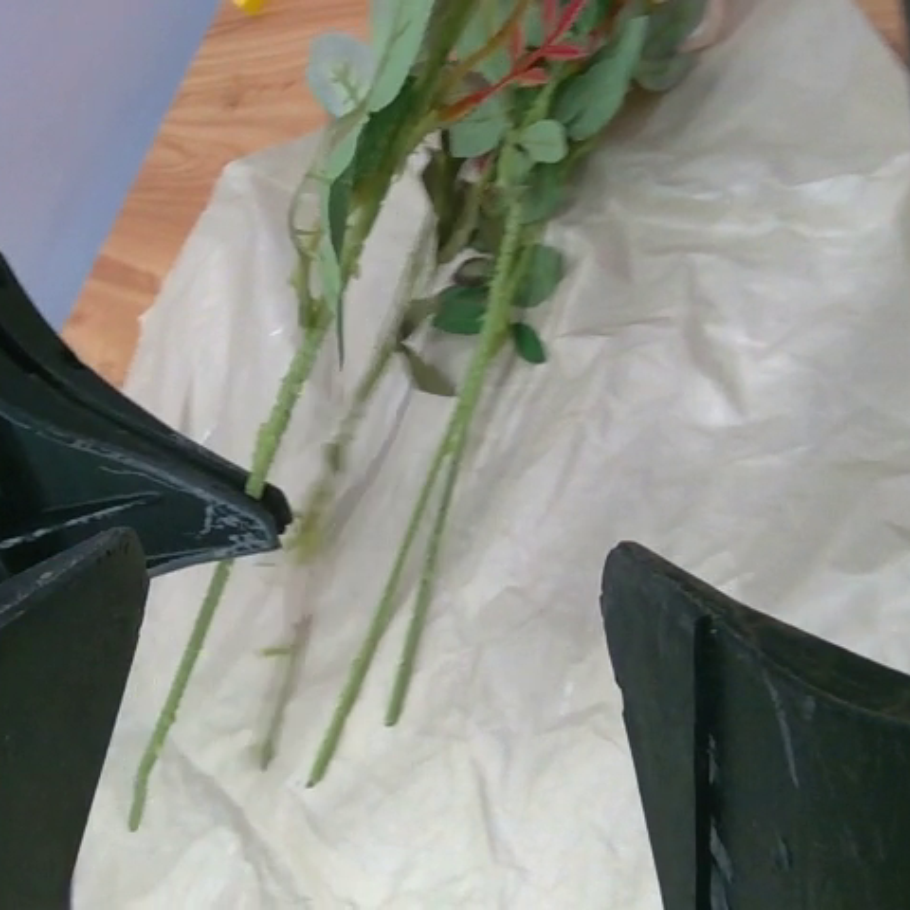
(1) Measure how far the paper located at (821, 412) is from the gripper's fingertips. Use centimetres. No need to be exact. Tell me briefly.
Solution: Something like 23 cm.
